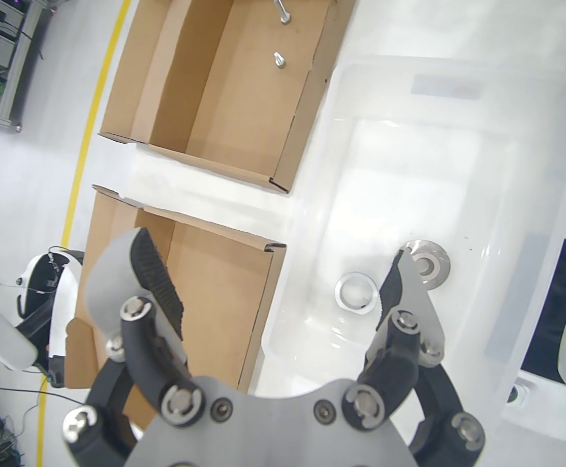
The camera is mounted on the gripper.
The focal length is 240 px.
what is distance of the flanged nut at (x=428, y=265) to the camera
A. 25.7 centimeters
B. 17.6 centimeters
A. 25.7 centimeters
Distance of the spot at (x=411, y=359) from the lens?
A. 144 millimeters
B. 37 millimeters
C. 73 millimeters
C. 73 millimeters
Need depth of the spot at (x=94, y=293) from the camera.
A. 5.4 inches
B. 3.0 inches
B. 3.0 inches
